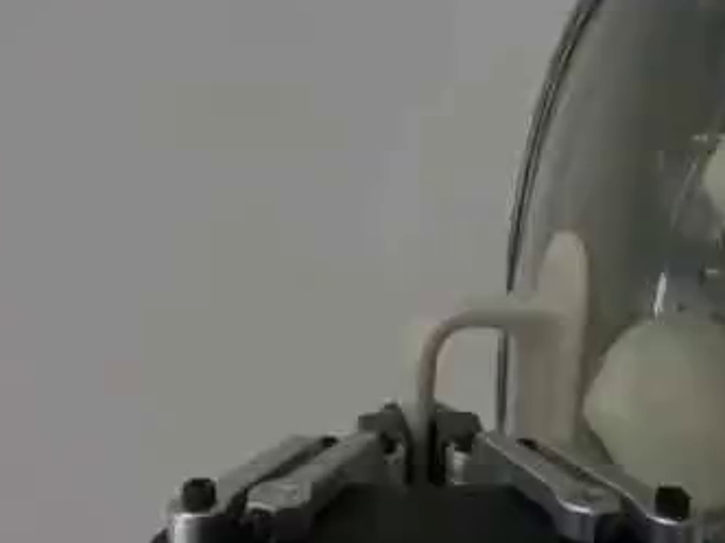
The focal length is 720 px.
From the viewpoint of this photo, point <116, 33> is 45.7 cm away.
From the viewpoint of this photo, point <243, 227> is 49.8 cm away.
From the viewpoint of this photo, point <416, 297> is 52.1 cm away.
